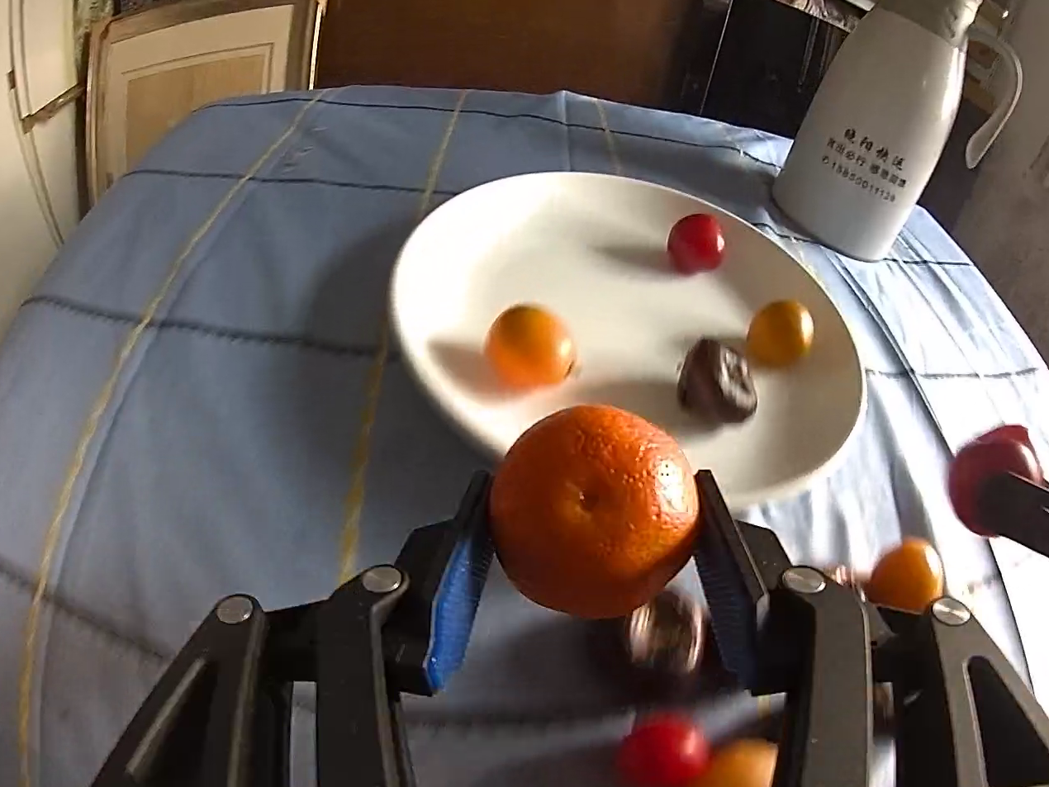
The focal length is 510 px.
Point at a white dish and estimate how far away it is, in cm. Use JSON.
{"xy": [573, 245], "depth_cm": 32.5}
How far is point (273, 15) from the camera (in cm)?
71.2
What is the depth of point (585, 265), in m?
0.315
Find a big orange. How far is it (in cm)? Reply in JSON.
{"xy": [591, 499], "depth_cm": 9.3}
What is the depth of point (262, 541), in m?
0.161
